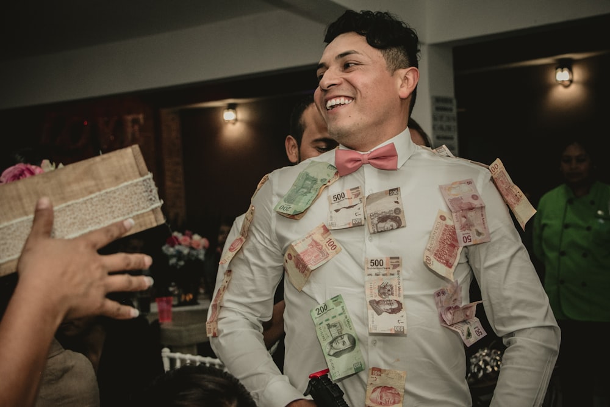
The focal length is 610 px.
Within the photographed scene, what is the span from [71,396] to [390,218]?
853 millimetres

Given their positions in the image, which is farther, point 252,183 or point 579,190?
point 252,183

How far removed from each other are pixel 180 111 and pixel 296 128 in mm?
6674

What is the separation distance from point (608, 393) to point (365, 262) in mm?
3629

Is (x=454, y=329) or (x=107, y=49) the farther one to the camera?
(x=107, y=49)

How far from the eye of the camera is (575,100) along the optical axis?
717 centimetres

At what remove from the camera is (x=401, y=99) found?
5.31 ft

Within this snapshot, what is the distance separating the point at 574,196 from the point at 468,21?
4.87ft

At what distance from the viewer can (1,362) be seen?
0.81 meters

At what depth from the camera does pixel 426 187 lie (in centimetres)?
152

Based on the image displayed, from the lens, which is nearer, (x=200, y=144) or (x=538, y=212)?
(x=538, y=212)

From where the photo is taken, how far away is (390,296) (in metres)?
1.42

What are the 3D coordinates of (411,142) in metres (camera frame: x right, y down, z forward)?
(0.28, -0.16, 1.63)

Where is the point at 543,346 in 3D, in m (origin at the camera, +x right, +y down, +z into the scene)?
(0.53, 0.32, 1.36)

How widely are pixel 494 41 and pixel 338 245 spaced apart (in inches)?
230

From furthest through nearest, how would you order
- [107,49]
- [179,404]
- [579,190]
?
[107,49], [579,190], [179,404]

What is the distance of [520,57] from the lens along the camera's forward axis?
23.3 ft

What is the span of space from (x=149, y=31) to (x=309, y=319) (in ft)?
16.2

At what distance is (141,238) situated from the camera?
16.8 ft

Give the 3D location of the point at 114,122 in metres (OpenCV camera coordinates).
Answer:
(-2.40, -1.02, 7.69)

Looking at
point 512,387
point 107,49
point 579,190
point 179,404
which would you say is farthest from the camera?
point 107,49

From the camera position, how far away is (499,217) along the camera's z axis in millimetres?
1441

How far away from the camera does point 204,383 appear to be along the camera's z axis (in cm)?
114
